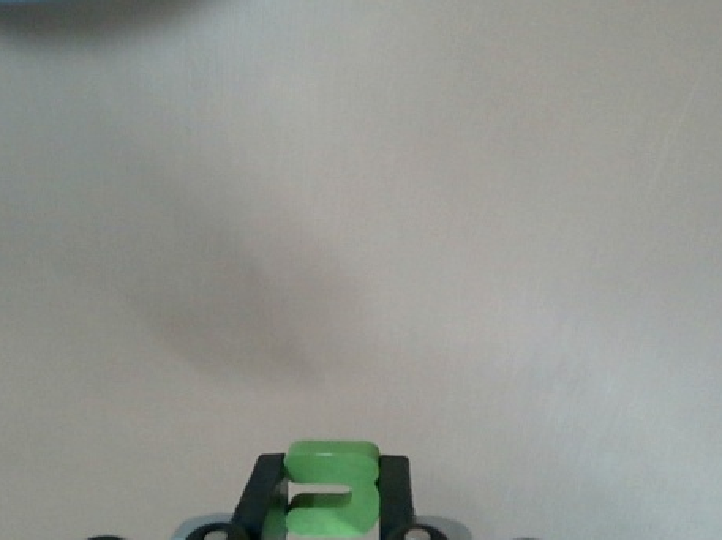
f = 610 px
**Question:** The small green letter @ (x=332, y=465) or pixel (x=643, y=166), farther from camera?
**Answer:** pixel (x=643, y=166)

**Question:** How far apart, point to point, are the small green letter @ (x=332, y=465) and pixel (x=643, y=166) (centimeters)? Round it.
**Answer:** 16 cm

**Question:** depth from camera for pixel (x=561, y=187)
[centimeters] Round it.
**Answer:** 22 cm

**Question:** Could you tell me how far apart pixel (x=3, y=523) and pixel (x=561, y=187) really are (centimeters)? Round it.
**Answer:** 24 cm

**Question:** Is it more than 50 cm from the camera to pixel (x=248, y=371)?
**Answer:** nope

